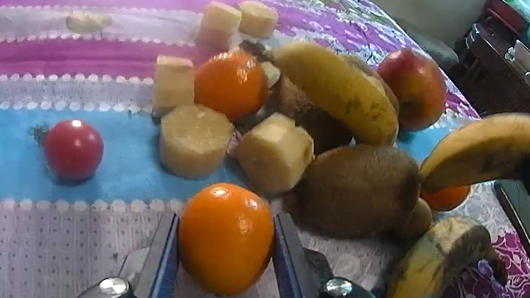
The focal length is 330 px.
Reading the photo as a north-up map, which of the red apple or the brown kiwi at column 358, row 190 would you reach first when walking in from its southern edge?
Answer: The brown kiwi.
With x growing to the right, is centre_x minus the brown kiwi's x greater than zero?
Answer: No.
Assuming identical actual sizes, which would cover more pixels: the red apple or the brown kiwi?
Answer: The brown kiwi.
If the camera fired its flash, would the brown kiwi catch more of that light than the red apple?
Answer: Yes.
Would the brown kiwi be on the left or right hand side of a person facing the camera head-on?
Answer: Left.
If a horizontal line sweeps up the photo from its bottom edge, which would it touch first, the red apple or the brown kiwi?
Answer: The brown kiwi.
